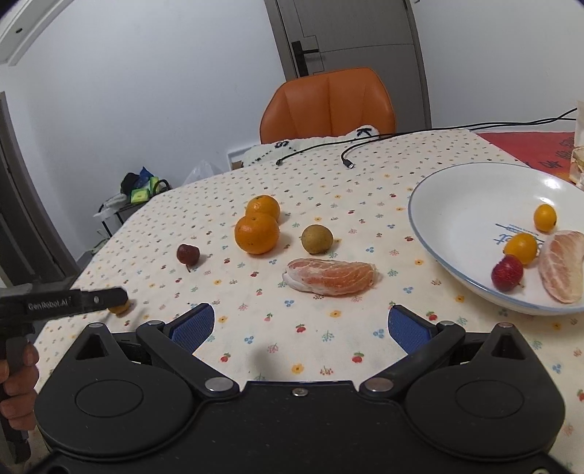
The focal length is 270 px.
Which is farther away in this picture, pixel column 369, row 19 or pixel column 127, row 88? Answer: pixel column 127, row 88
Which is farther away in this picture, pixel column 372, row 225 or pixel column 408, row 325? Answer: pixel column 372, row 225
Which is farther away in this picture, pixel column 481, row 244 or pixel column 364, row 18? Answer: pixel column 364, row 18
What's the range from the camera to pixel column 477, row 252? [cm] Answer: 18.9 centimetres
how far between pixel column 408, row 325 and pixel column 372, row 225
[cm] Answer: 17.2 centimetres
